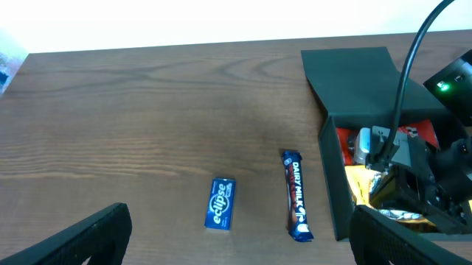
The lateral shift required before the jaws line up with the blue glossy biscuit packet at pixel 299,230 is 3.6 in to the right.
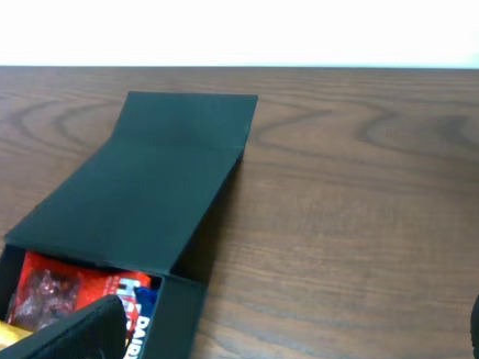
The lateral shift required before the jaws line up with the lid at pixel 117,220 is 7.2 in to the left.
